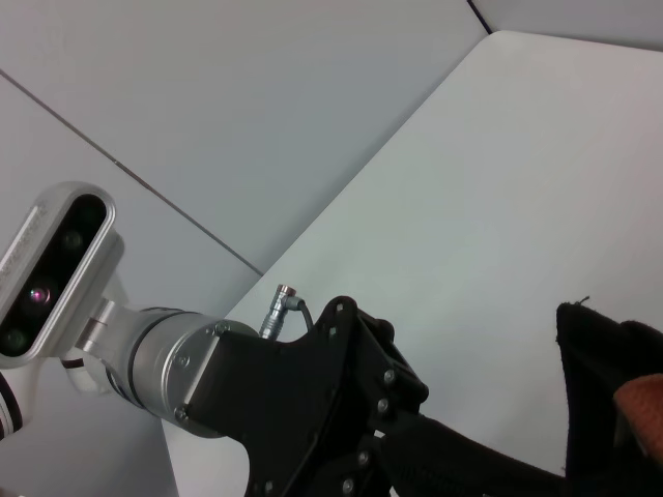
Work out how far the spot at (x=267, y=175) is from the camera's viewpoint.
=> 28.8 inches
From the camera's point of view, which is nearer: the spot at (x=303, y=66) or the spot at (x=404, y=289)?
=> the spot at (x=404, y=289)
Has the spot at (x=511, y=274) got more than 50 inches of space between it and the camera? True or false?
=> false
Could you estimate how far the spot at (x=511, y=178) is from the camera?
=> 22.4 inches
